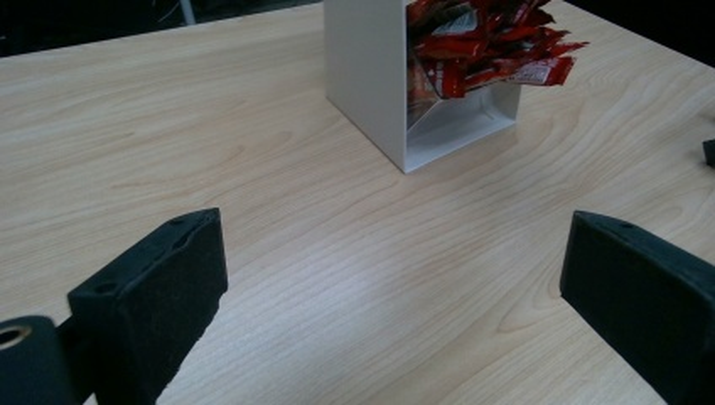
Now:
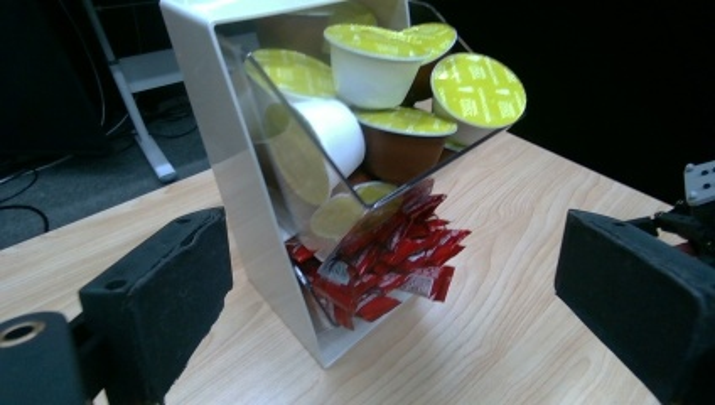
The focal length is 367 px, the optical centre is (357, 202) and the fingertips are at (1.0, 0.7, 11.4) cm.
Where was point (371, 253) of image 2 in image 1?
[495, 19]
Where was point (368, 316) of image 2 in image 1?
[477, 84]
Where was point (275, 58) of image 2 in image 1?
out of view
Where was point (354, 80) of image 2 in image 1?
out of view
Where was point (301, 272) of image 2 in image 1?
[409, 43]
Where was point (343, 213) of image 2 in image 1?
out of view
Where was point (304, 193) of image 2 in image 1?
out of view
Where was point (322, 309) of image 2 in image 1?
[429, 80]
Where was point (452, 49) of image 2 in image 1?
out of view
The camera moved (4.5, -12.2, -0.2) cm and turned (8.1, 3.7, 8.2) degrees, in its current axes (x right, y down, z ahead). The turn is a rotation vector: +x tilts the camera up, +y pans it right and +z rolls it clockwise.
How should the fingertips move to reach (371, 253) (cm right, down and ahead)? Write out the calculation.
In image 1: (495, 19)
Lens distortion: small
With the camera's turn undone = (495, 19) rotated by (-8.1, -3.7, -8.2) degrees = (440, 68)
Parallax in y = 68 - 253 = -185 px
Pixels from centre = 68 - 202 = -134 px
Depth = (focal length * move down - pixels from centre * move ahead) / parallax = (367 * (-12.2) - (-134) * (-0.2)) / (-185) = (-4477.4 - 26.8) / (-185) = -4504.2 / (-185) = 24.3 cm
Right of the camera = (x - centre x) * depth / focal length = (371 - 357) * 24.3 / 367 = 0.9 cm
Down from the camera = (y - centre y) * depth / focal length = (253 - 202) * 24.3 / 367 = 3.4 cm
Offset = (right, down, depth) - fingertips = (0.9, 3.4, 24.3) - (1.0, 0.7, 11.4) = (-0.1, 2.7, 12.9) cm
Would closing now pinch that exact spot? no
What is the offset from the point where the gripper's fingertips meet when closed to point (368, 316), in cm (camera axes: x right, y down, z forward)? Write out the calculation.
In image 1: (477, 84)
Lens distortion: small
With the camera's turn undone = (477, 84) rotated by (-8.1, -3.7, -8.2) degrees = (434, 127)
Parallax in y = 127 - 316 = -189 px
Pixels from centre = 127 - 202 = -75 px
Depth = (focal length * move down - pixels from centre * move ahead) / parallax = (367 * (-12.2) - (-75) * (-0.2)) / (-189) = (-4477.4 - 15) / (-189) = -4492.4 / (-189) = 23.8 cm
Right of the camera = (x - centre x) * depth / focal length = (368 - 357) * 23.8 / 367 = 0.7 cm
Down from the camera = (y - centre y) * depth / focal length = (316 - 202) * 23.8 / 367 = 7.4 cm
Offset = (right, down, depth) - fingertips = (0.7, 7.4, 23.8) - (1.0, 0.7, 11.4) = (-0.3, 6.7, 12.4) cm
Would closing now pinch that exact spot? no
